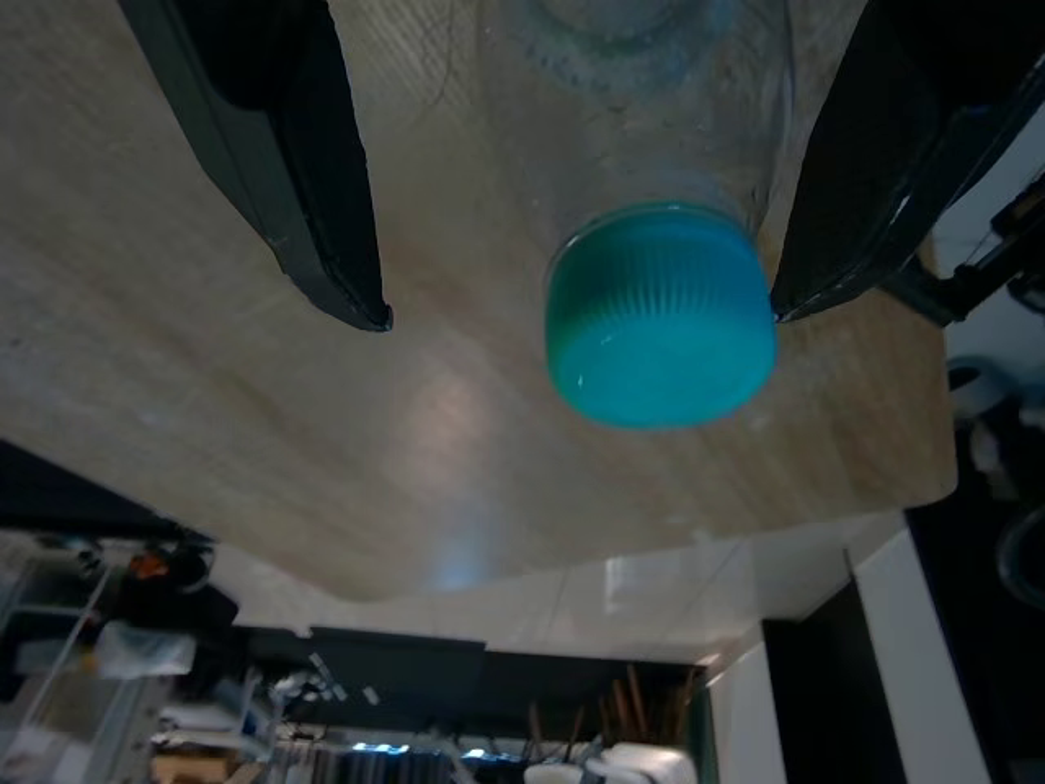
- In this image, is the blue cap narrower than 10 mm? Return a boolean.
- false
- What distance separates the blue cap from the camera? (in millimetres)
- around 81 mm
